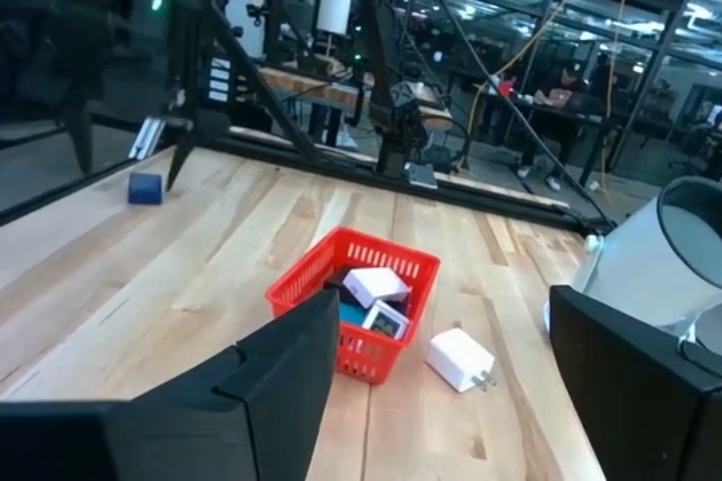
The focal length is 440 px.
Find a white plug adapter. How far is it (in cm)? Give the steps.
Location: (460, 360)
Edge pixels: (433, 337), (487, 383)
Size in the image = sqrt((487 - 433)^2 + (383 - 337)^2) = 71 px
Real size ≈ 6.2 cm
Distance = focal length * real size / size in the image = 440 * 6.2 / 71 = 38.4 cm
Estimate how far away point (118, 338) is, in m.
0.319
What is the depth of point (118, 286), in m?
0.370
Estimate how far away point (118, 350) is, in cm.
30.9
